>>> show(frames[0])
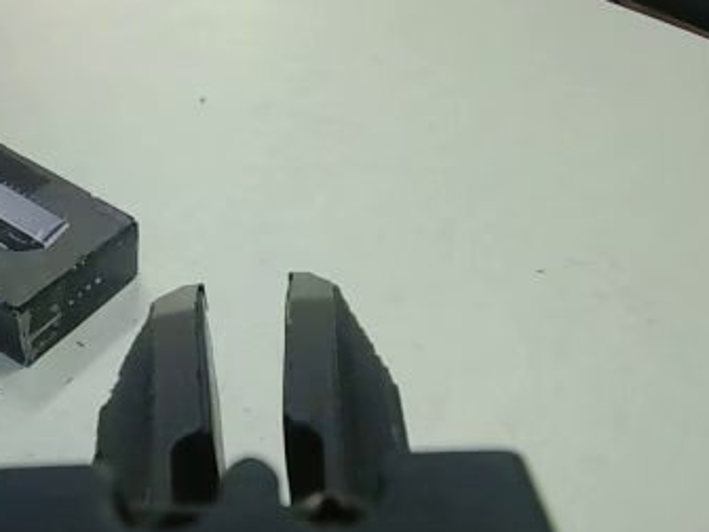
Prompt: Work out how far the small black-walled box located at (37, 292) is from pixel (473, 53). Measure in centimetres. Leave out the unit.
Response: 35.7

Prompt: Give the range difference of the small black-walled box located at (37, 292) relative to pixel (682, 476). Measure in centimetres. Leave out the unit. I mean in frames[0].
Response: -4.5

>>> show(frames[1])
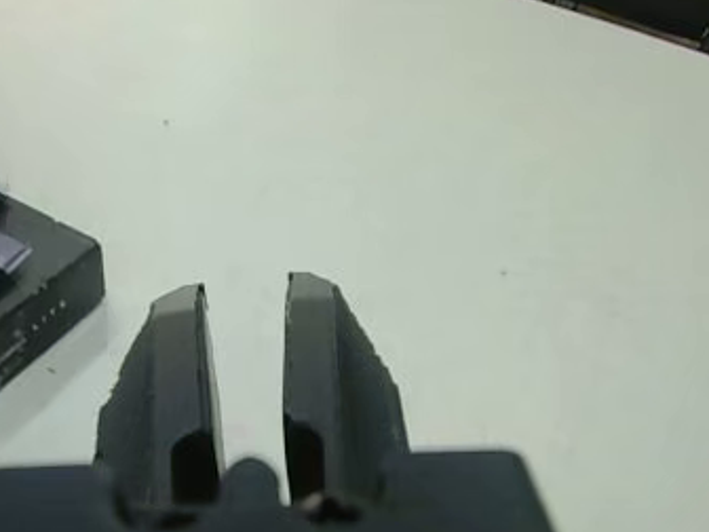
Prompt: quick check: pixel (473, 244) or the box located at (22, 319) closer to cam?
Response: box located at (22, 319)

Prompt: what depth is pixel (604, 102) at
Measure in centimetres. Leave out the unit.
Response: 46.8

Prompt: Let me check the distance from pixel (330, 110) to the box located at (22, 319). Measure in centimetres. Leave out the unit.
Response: 23.5

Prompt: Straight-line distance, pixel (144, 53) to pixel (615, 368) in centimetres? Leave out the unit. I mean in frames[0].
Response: 28.3

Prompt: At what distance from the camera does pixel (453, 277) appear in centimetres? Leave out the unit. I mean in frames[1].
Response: 27.9

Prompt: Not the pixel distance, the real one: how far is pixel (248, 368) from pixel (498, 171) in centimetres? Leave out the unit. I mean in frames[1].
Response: 20.5

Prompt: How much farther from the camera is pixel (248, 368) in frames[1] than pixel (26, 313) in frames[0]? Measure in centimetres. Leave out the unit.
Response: 4.0

